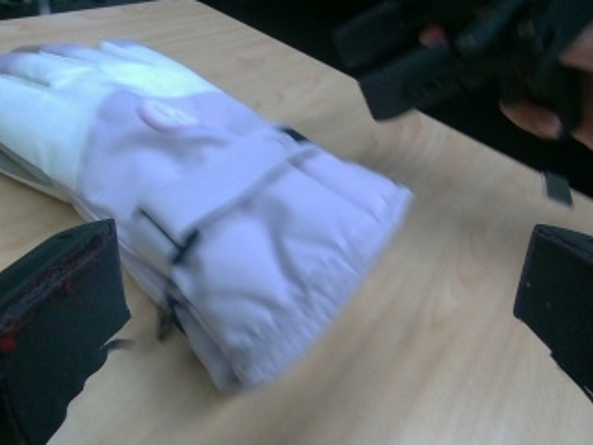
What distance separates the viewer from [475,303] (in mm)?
249

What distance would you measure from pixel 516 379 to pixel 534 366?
17mm

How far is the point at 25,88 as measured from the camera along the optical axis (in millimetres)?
196

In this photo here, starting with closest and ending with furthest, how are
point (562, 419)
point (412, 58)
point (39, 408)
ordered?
point (39, 408) < point (412, 58) < point (562, 419)

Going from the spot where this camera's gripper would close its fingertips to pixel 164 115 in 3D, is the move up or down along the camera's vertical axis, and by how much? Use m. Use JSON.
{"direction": "up", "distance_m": 0.056}

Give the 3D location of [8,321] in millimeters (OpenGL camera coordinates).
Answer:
(-39, -13, -53)

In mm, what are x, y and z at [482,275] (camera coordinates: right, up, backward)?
(122, -35, -268)

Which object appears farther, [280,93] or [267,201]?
[280,93]

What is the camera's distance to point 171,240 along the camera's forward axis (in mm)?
152

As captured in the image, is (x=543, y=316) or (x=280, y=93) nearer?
(x=543, y=316)

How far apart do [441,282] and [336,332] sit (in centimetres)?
8.5

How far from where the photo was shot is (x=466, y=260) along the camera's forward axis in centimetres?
27.5

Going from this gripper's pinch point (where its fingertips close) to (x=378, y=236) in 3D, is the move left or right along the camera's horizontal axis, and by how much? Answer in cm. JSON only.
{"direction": "right", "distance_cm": 2.6}

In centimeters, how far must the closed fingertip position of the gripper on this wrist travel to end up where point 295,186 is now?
5.7

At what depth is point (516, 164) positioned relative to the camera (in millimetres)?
381

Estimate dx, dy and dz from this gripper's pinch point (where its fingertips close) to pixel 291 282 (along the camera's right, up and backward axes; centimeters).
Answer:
(-0.7, -1.4, -3.1)

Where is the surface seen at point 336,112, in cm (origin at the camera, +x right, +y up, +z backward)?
(3.8, 10.6, -38.8)

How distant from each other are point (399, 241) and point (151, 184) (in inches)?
6.70

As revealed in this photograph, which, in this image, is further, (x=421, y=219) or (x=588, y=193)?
(x=588, y=193)

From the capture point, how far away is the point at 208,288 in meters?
0.146

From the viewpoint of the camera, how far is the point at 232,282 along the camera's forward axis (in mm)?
145

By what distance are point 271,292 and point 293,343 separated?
2.0cm

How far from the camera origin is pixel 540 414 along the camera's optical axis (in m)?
0.205

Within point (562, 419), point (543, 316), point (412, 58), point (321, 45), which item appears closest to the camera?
point (543, 316)

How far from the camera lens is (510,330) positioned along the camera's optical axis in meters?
0.240

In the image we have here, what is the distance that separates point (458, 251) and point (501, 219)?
0.207 feet

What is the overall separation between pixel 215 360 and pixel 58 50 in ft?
0.657
